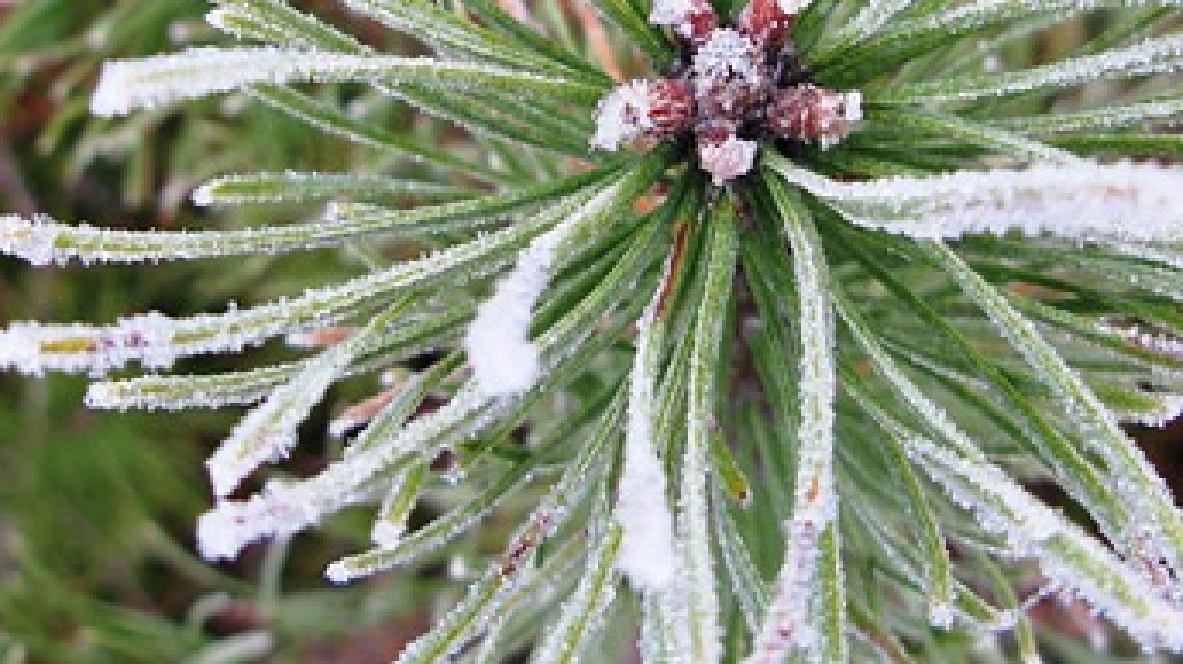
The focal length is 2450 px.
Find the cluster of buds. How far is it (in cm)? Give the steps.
Location: (727, 84)
Edge pixels: (600, 108), (858, 94)
Size in pixels = √((858 - 600)² + (108 - 94)²) = 258 px
Physical size ≈ 1.6 cm
Distance = focal length × physical size / size in pixels = 2450 × 1.6 / 258 = 15.2 cm
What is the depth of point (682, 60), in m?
0.156
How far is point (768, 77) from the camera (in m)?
0.153
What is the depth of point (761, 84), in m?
0.153
